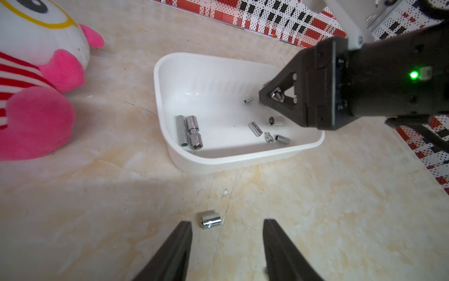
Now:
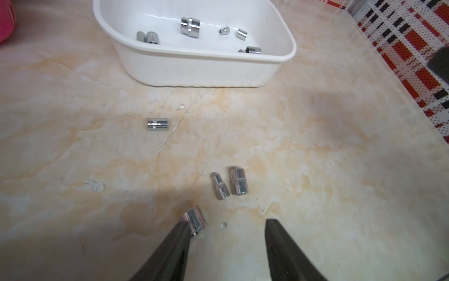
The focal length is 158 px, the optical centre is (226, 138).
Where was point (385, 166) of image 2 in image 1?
[403, 225]
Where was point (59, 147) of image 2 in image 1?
[121, 267]
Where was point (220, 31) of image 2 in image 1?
[245, 100]
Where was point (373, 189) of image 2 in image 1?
[399, 254]
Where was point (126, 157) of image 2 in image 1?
hidden
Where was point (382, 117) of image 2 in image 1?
[388, 169]
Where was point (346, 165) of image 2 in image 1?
[372, 231]
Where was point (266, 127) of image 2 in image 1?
[300, 201]
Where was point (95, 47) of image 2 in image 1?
[139, 136]
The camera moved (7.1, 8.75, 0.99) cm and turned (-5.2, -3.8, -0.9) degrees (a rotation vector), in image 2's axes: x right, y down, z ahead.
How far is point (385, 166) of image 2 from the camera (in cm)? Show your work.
Same point in image 1: (403, 225)
Lens distortion: small, but non-square pixels can throw off triangulation
Depth ≈ 28.2 cm
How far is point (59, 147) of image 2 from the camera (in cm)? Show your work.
Same point in image 1: (121, 267)
Lens distortion: small, but non-square pixels can throw off triangulation
Depth ≈ 14.9 cm
